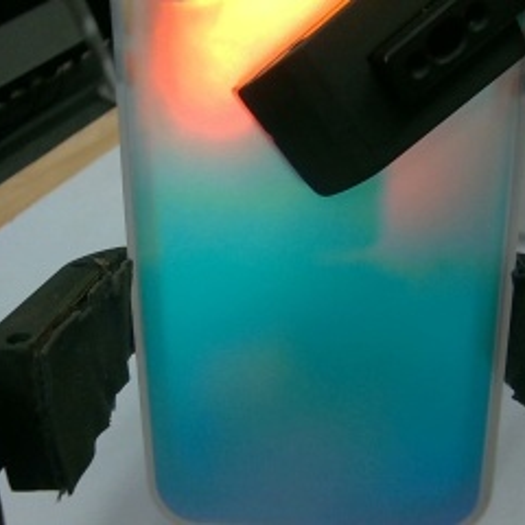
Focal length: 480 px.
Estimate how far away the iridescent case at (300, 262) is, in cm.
8.5
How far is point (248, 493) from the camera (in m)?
0.092
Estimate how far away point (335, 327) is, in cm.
8.5
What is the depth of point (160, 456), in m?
0.092
